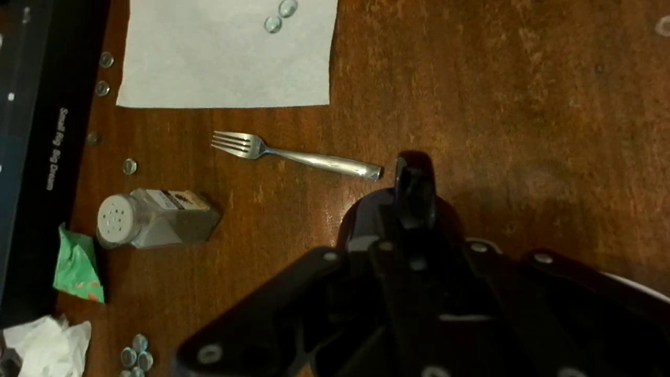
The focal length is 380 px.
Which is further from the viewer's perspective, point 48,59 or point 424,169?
point 48,59

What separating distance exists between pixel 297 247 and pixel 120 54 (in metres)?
0.339

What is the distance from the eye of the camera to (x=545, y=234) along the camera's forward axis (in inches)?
11.58

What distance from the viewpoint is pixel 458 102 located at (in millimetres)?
323

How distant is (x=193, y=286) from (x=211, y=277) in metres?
0.025

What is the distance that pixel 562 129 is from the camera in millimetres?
292

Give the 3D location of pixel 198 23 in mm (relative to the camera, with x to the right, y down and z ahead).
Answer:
(-158, -187, 435)

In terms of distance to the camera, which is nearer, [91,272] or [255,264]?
[255,264]

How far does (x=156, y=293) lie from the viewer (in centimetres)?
43.9

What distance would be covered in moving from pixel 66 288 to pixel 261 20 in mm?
387

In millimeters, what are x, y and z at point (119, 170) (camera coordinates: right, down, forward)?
(-269, -23, 472)

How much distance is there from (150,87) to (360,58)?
26.4 cm

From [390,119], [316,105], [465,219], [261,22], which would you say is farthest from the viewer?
[261,22]

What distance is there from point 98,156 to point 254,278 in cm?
27.3

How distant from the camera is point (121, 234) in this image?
0.318 meters

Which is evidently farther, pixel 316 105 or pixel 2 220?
pixel 2 220

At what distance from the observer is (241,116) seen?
408 mm

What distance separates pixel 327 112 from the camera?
36.9 cm

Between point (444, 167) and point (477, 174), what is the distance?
0.027 meters

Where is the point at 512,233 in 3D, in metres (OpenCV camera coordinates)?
(0.138, 0.035, 0.304)

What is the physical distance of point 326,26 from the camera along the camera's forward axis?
0.372 m

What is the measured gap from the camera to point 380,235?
0.138m

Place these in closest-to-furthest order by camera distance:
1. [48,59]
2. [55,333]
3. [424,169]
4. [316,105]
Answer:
[424,169], [316,105], [48,59], [55,333]
